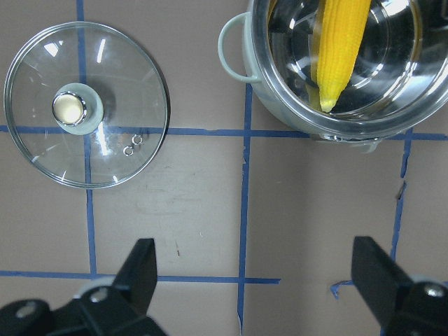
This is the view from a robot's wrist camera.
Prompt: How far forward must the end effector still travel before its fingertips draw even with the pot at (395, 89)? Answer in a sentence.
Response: Projected onto the approach axis, the distance from the fingertips to the pot at (395, 89) comes to 28.2 centimetres.

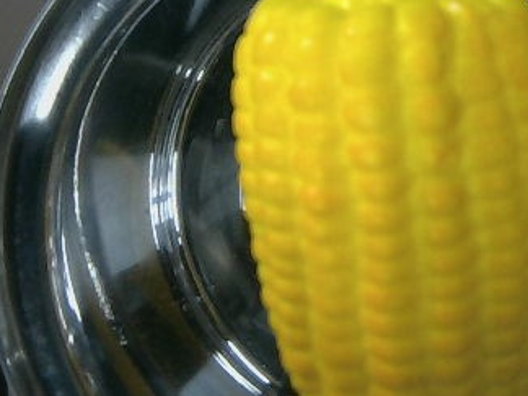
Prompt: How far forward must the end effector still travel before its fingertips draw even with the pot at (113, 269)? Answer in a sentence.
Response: Projected onto the approach axis, the distance from the fingertips to the pot at (113, 269) comes to 10.7 centimetres.

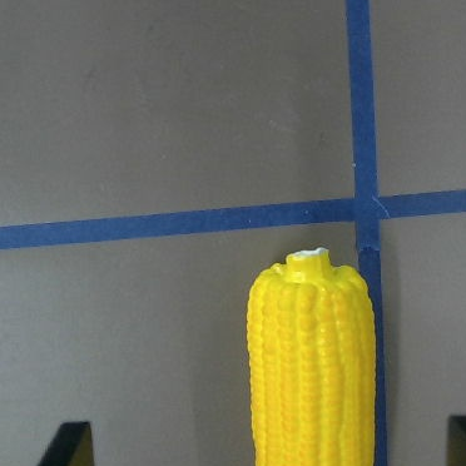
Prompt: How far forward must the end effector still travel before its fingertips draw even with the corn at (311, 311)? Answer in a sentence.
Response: Projected onto the approach axis, the distance from the fingertips to the corn at (311, 311) comes to 5.7 centimetres.

